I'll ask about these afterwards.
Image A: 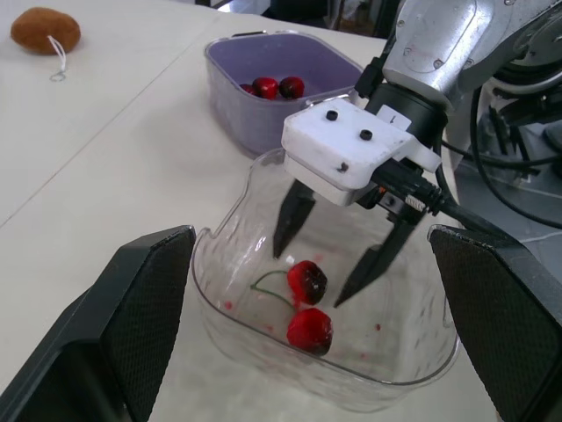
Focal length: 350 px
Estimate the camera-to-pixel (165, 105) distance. The distance between the lens and pixel (165, 105) is 41.5 centimeters.
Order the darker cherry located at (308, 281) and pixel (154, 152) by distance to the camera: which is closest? Of the two, the darker cherry located at (308, 281) and pixel (154, 152), the one nearest the camera is the darker cherry located at (308, 281).
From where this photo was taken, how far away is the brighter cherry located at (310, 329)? The camera sees the brighter cherry located at (310, 329) at a depth of 21.5 centimeters.
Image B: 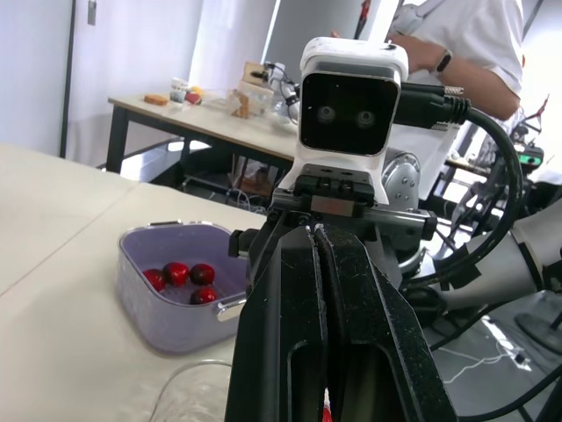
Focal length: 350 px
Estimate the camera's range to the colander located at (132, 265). From the lens, the colander located at (132, 265) is about 33.2 centimeters away.
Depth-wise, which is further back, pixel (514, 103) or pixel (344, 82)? Between pixel (344, 82) and pixel (514, 103), the one that lies farther from the camera is pixel (514, 103).
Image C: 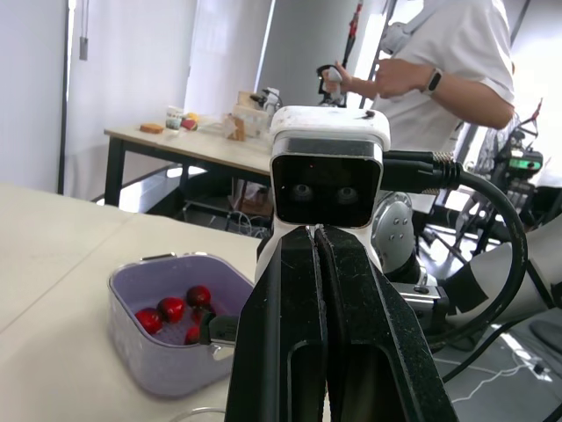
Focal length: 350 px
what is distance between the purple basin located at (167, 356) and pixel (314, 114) Going straight from the purple basin located at (167, 356) to pixel (314, 114) covers 25.4 centimeters.
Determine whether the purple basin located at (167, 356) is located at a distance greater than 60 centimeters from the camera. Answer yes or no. no
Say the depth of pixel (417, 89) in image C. The depth of pixel (417, 89) in image C is 85.0 centimeters.
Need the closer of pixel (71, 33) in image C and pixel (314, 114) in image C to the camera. Pixel (71, 33) in image C and pixel (314, 114) in image C differ in depth, and the closer of them is pixel (314, 114) in image C.
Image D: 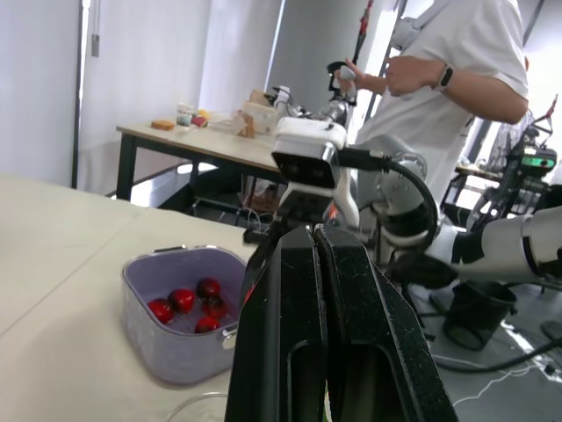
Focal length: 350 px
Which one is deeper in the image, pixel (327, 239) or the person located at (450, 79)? Between the person located at (450, 79) and pixel (327, 239), the greater distance from the camera belongs to the person located at (450, 79).
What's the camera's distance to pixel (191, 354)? The depth of pixel (191, 354) is 31.4 centimeters.
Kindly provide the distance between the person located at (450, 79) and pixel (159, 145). The straight-line distance between the person located at (450, 79) and pixel (159, 145) is 95.8 centimeters.
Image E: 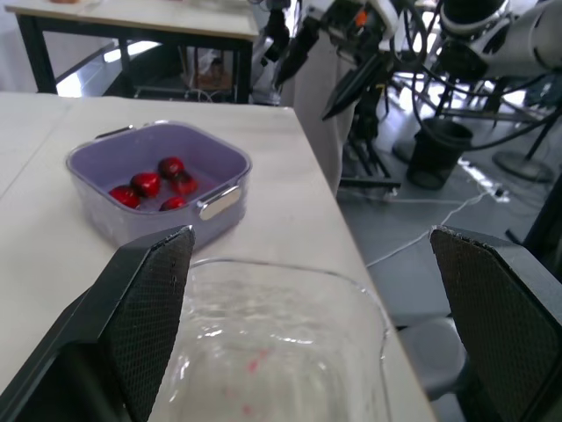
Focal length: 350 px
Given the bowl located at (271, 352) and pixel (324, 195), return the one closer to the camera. In this photo, of the bowl located at (271, 352) and pixel (324, 195), the one closer to the camera is the bowl located at (271, 352).
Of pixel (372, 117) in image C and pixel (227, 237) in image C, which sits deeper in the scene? Checking pixel (372, 117) in image C against pixel (227, 237) in image C, the farther from the camera turns out to be pixel (227, 237) in image C.
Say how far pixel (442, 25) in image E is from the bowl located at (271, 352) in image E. The Euclidean distance from pixel (442, 25) in image E to the bowl located at (271, 352) in image E measures 37.7 centimeters.
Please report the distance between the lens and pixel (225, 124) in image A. Relative to the camera, pixel (225, 124) in image A sits at a depth of 37.8 centimeters.
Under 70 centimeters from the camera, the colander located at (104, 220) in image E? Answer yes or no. yes
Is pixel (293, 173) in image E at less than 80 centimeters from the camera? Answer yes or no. yes
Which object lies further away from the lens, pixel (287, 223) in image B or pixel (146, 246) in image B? Between pixel (287, 223) in image B and pixel (146, 246) in image B, the object deeper in the scene is pixel (146, 246) in image B.
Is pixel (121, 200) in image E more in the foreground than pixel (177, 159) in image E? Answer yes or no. yes
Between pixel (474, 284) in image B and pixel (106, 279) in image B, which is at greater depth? As for pixel (474, 284) in image B and pixel (106, 279) in image B, the farther away is pixel (106, 279) in image B.
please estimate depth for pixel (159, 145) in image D Along the camera's viewing axis, pixel (159, 145) in image D is 125.1 centimeters out.
